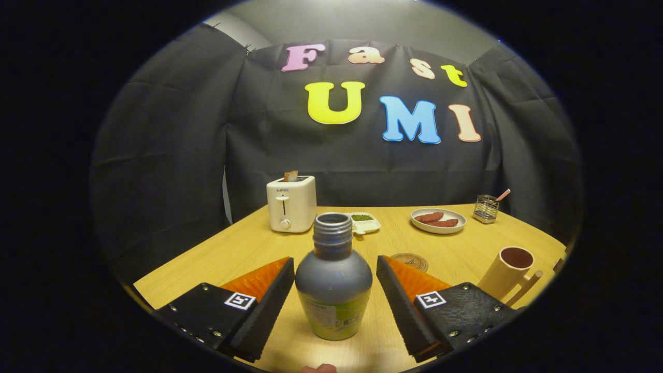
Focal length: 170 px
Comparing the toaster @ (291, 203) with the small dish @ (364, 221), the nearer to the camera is the toaster.
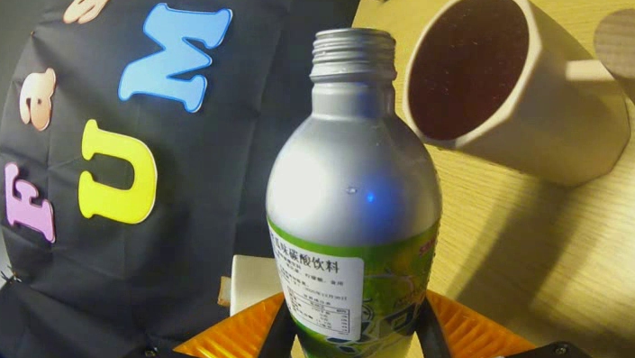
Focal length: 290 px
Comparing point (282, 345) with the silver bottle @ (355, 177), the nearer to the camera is the silver bottle @ (355, 177).
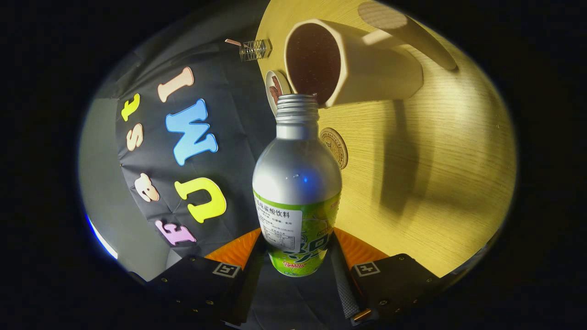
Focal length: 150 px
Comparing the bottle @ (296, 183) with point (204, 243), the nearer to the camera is the bottle @ (296, 183).
